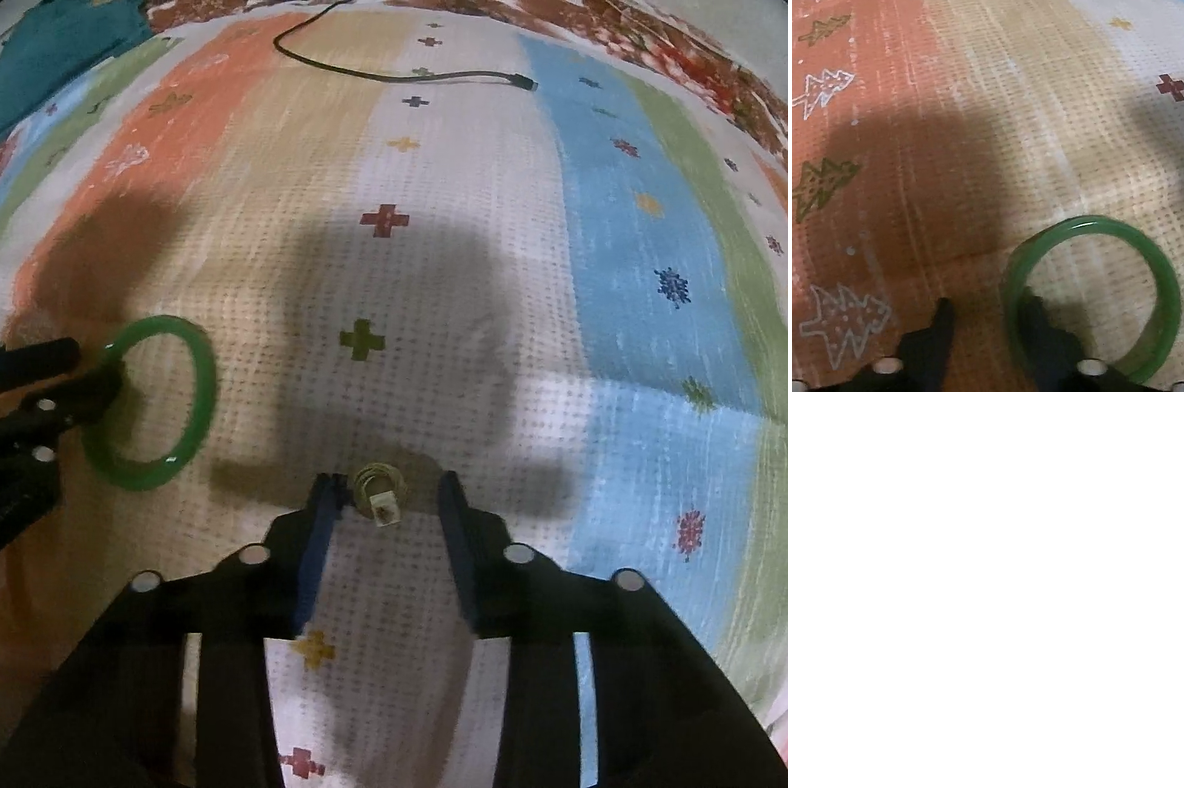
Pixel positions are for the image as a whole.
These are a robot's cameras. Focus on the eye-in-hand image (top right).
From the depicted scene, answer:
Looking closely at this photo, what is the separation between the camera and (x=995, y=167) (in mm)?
133

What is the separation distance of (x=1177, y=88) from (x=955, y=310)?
0.164 metres

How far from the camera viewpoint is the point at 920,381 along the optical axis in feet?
0.226

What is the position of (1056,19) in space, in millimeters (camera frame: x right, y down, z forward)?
(42, -113, 174)

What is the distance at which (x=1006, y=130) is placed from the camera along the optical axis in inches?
5.54

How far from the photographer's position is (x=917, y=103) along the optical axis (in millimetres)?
149

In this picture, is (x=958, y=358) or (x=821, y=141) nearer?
(x=958, y=358)

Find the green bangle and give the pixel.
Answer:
(1091, 298)

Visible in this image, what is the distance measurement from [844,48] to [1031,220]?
158 mm

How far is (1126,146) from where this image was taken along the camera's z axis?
5.33 inches

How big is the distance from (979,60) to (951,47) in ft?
0.067

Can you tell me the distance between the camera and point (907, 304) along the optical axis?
0.111 metres

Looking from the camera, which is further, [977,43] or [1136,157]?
[977,43]

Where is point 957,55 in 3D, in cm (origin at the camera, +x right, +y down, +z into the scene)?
(-1.6, -7.8, 16.2)

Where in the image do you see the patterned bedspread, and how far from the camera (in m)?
[974, 64], 0.158 m

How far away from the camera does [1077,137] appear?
0.453 ft

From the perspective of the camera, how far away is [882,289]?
11.4cm

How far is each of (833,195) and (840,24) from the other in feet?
0.453

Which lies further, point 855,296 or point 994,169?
point 994,169
